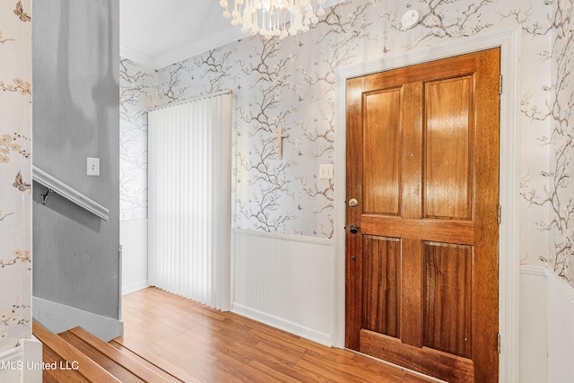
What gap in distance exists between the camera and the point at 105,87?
1904 mm

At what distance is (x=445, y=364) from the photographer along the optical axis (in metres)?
1.80

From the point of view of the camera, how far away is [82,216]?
180cm

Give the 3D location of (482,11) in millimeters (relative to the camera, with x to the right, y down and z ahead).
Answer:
(1147, -1060, 1692)

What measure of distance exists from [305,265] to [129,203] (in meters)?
2.26

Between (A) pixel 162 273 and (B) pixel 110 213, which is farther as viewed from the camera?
(A) pixel 162 273

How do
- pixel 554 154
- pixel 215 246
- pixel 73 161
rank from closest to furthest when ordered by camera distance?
pixel 554 154 < pixel 73 161 < pixel 215 246

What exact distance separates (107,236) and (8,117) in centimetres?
122

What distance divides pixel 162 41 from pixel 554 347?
3.87 meters

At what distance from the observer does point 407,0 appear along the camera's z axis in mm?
1903

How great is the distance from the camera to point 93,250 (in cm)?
186

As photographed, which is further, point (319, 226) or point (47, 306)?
point (319, 226)

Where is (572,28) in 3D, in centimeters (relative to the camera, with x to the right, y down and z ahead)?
(124, -71, 125)

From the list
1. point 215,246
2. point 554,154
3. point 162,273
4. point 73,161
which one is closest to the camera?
point 554,154

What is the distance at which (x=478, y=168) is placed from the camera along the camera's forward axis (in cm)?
171

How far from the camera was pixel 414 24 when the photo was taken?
1872 mm

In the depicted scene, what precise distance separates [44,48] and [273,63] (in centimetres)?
157

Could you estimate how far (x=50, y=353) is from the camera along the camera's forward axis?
1.31m

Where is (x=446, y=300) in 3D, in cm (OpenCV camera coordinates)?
(101, 69, 182)

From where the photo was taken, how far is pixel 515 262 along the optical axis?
64.1 inches

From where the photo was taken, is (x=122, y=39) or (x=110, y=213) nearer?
(x=110, y=213)

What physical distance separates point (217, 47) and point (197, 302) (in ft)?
8.64

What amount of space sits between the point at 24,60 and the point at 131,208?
270cm
